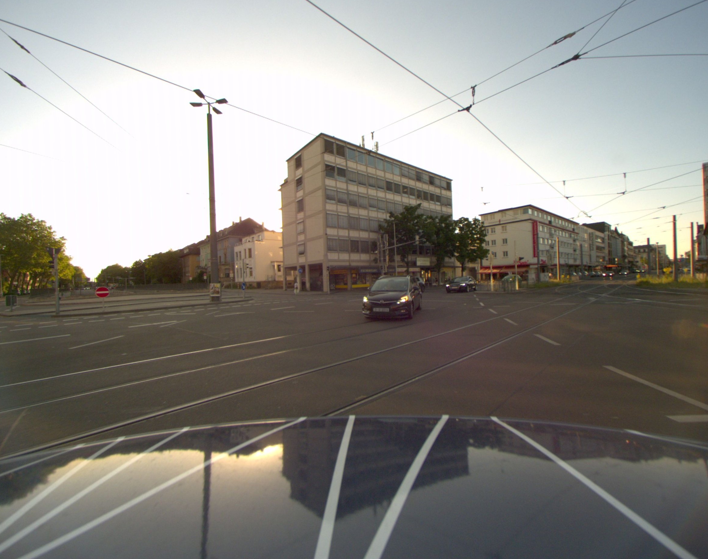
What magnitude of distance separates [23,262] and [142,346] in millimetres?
87838

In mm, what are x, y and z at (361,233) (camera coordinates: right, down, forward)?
(952, -6238, 37443)

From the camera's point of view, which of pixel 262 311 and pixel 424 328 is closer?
pixel 424 328

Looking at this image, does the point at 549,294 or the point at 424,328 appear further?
the point at 549,294

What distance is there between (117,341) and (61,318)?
10295mm

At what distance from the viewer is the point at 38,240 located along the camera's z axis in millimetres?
65032

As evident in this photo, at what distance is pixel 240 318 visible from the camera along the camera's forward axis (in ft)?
40.1

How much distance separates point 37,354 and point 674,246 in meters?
42.6

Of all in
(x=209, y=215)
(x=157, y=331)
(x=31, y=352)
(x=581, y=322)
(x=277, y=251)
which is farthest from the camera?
(x=277, y=251)

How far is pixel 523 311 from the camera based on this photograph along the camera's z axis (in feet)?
38.3

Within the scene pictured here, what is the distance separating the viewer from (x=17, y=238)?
200 feet

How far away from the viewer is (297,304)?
17485mm

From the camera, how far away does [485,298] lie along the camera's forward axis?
18.2 m

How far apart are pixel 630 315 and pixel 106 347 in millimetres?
16566

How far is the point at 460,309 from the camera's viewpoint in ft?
43.4

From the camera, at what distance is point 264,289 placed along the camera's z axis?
4585cm

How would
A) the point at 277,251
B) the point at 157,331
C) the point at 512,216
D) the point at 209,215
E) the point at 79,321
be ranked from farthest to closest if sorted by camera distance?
1. the point at 512,216
2. the point at 277,251
3. the point at 209,215
4. the point at 79,321
5. the point at 157,331

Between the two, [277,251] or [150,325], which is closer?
[150,325]

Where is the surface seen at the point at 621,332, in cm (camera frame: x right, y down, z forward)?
(683, 135, 709)

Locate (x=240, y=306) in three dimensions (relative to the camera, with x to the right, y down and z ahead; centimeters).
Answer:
(-707, 170, 1717)

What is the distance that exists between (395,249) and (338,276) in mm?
10342

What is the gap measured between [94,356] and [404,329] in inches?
320

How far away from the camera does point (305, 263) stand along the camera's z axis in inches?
1497
